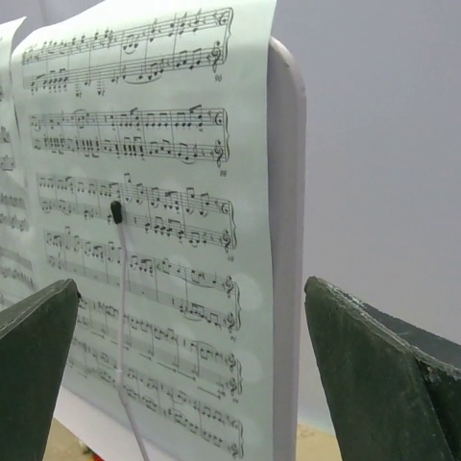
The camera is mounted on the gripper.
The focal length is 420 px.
Operator: distance left right from fingers to the pages @ (161, 240)? In millimetres, please.
Robot: 15 millimeters to the left
Operator: What's the forward offset of the pages @ (161, 240) from the fingertips along the tool axis? In millimetres, please.
Robot: 72 millimeters
